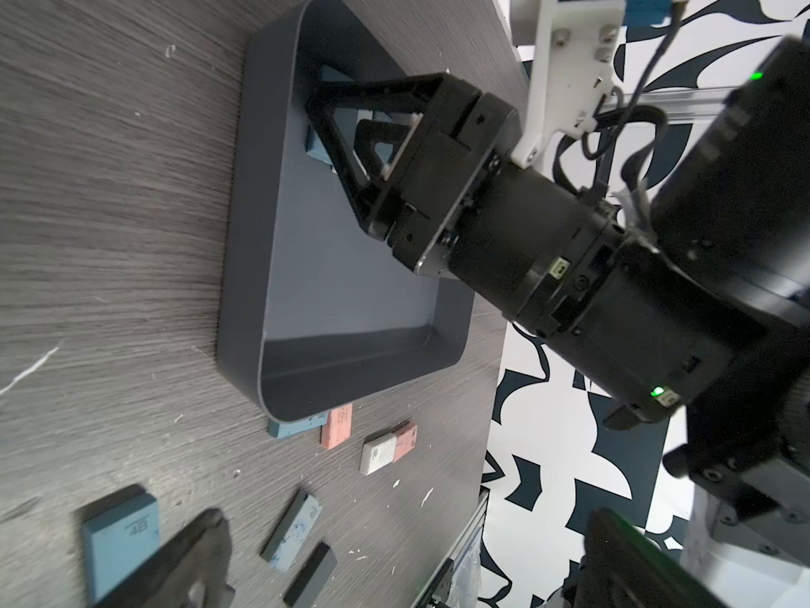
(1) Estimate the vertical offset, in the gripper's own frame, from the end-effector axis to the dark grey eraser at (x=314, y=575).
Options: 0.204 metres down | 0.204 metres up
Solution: 0.204 metres down
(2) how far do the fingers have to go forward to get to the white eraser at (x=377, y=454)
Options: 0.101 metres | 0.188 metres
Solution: 0.188 metres
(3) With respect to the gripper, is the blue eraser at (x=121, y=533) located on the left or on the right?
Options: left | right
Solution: left
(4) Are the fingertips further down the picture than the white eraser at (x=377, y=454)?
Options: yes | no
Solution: yes
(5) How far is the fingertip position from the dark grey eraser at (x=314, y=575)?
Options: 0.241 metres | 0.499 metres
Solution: 0.241 metres
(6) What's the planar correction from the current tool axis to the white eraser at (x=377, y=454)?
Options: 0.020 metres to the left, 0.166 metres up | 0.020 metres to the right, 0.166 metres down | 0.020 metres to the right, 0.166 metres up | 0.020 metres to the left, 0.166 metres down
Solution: 0.020 metres to the left, 0.166 metres down
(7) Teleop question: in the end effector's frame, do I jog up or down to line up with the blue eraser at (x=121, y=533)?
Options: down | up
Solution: down
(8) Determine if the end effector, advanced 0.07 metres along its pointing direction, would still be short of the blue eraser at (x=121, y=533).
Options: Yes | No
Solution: No
